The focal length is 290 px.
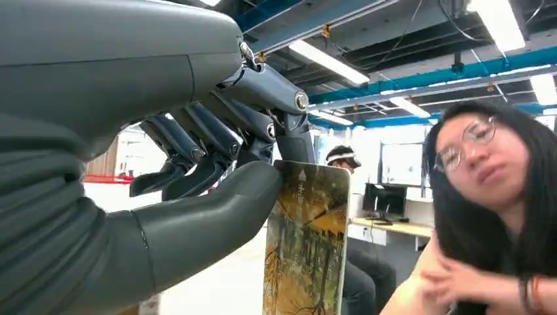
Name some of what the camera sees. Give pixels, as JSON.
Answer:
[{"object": "card", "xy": [305, 243]}]

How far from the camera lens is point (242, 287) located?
1.262 ft
